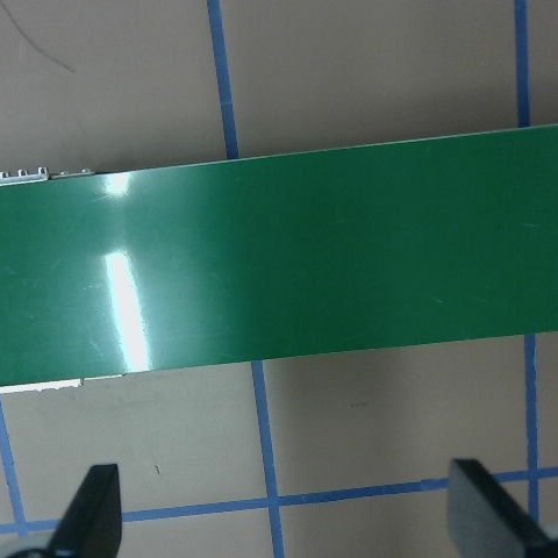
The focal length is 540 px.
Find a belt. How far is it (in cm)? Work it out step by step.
Position in the image: (281, 267)
Endpoints: (275, 156), (297, 356)
Span in the image = √((297 - 275)² + (356 - 156)²) = 201 px
Physical span ≈ 15.0 cm
Distance = focal length · physical span / span in the image = 540 · 15.0 / 201 = 40.3 cm
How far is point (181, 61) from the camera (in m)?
0.441
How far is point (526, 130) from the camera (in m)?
0.383
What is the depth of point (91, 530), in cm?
11.7
